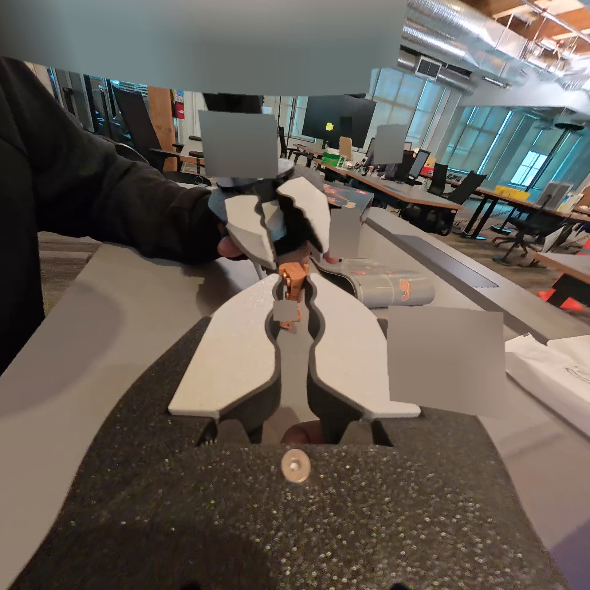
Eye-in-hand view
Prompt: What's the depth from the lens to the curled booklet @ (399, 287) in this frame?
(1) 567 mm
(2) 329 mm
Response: 2

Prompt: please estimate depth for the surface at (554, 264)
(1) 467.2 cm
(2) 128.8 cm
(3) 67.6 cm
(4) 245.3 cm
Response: 2

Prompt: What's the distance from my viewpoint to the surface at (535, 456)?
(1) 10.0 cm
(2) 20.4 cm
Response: 2

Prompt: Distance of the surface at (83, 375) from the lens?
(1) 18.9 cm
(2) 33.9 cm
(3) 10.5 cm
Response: 1

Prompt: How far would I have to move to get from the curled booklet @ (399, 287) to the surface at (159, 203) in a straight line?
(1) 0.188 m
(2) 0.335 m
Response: 2

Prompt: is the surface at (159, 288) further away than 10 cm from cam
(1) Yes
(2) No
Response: 1

